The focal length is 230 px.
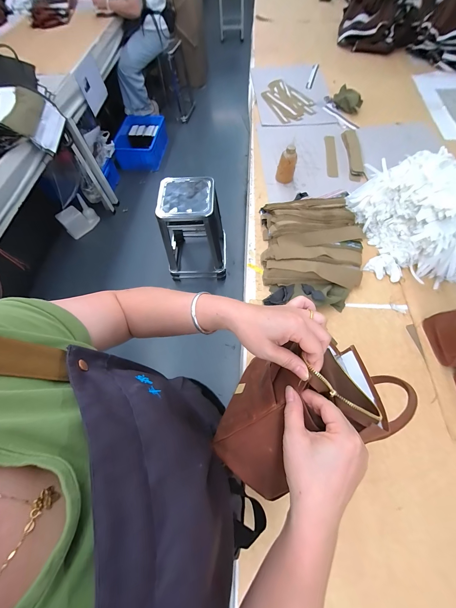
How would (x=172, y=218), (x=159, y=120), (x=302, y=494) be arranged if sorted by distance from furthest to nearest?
(x=159, y=120) > (x=172, y=218) > (x=302, y=494)

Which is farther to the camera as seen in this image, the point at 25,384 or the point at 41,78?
the point at 41,78

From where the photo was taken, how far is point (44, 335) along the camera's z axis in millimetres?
218

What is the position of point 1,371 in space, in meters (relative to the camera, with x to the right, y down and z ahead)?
(-0.174, 0.052, 0.178)

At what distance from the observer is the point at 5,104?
1044 mm

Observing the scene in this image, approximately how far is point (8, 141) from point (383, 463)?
5.524 feet

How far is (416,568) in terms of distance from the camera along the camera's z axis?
412 millimetres

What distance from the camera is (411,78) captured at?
111.0 cm

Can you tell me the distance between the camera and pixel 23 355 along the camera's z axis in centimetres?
19.4

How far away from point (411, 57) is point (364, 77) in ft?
0.893

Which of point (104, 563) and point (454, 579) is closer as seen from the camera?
point (104, 563)

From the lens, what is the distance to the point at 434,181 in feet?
1.963

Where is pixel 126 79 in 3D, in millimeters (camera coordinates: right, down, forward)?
(-849, -1878, 1939)

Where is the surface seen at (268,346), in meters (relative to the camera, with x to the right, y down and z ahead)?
(0.046, 0.048, 0.264)

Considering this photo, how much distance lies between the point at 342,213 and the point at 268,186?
1.012ft

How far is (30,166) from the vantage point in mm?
1113

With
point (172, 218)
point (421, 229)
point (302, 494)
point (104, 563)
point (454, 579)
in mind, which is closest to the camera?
point (104, 563)

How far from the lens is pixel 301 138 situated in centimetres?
95.5

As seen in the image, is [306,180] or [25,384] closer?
[25,384]

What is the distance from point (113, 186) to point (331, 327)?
2068 mm

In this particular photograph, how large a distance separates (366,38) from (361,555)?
2.051 meters

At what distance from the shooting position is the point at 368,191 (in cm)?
72.6

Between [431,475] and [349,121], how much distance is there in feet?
4.140
